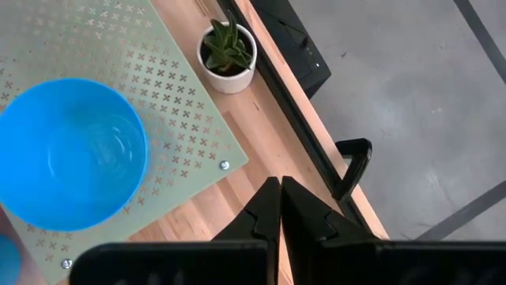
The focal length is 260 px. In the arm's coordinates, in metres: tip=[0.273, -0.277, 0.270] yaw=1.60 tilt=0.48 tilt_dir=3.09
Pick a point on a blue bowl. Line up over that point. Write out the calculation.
Blue bowl: pixel (74, 141)
Spot straight below the gripper: (262, 180)
Gap right in the picture: about -0.178 m
Gap up in the picture: about 0.036 m
Picture right, in the arm's axes = (cos(yaw), sin(yaw)) = (cos(1.60), sin(1.60)) = (-0.029, 1.000)
Picture up, in the arm's axes = (-sin(yaw), cos(yaw)) = (-1.000, -0.029)
Move = gap right * picture right + gap up * picture up = -0.178 * (-0.029, 1.000) + 0.036 * (-1.000, -0.029) = (-0.031, -0.179) m
Goal = tip + move = (0.273, -0.277) + (-0.031, -0.179) = (0.242, -0.456) m
Length of the move = sqrt((-0.031)^2 + (-0.179)^2) = 0.182 m
Already lined up (within 0.02 m)? 0.182 >= 0.02, so no
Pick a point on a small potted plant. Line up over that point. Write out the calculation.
Small potted plant: pixel (227, 47)
Spot straight below the gripper: (262, 180)
Gap right in the picture: about -0.041 m
Gap up in the picture: about 0.161 m
Picture right, in the arm's axes = (cos(yaw), sin(yaw)) = (cos(1.60), sin(1.60)) = (-0.029, 1.000)
Picture up, in the arm's axes = (-sin(yaw), cos(yaw)) = (-1.000, -0.029)
Move = gap right * picture right + gap up * picture up = -0.041 * (-0.029, 1.000) + 0.161 * (-1.000, -0.029) = (-0.160, -0.046) m
Goal = tip + move = (0.273, -0.277) + (-0.160, -0.046) = (0.113, -0.323) m
Length of the move = sqrt((-0.160)^2 + (-0.046)^2) = 0.166 m
Already lined up (within 0.02 m)? 0.166 >= 0.02, so no
